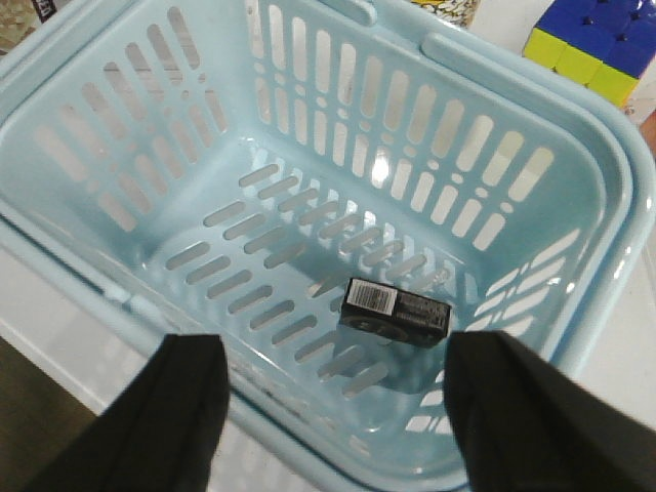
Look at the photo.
distance from camera to the coloured cube at (596,40)? In millimetres, please. Just the number.
Answer:
395
Would you say the blackish tissue pack at (395,311) lies more than 200 mm from where the camera is? Write 1 for yes and 0 for no.
Answer:
1
Need depth of the surface at (210,358) from the camera. In millimetres, please. Just the number.
Answer:
103
Which one is more in the foreground, the surface at (582,437) or the surface at (275,151)?
Answer:
surface at (582,437)
What's the range from the camera to the surface at (36,149)? In millimetres, please. Just the number.
Answer:
288
In this picture, how far from the camera is the surface at (151,380)? In millimetres, please. Just the number.
Answer:
96
i need the depth for the surface at (347,263)
In millimetres, please. Just the number.
Answer:
414
